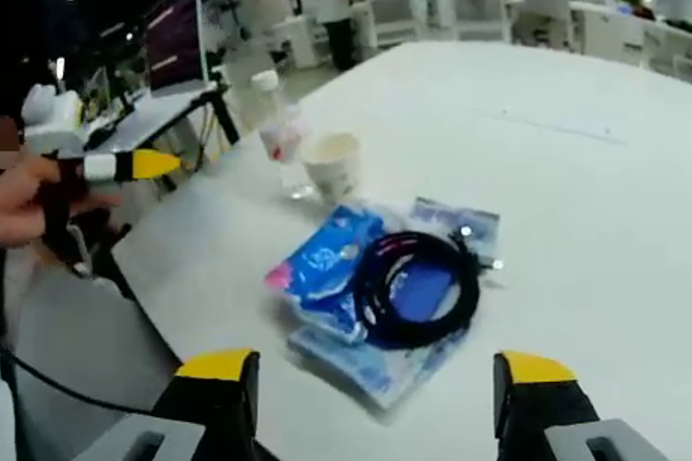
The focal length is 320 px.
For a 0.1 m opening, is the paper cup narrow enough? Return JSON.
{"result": true}

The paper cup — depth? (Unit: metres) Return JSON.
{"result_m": 0.355}

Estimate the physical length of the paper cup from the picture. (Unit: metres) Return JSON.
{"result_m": 0.087}

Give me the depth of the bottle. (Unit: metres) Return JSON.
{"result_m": 0.374}

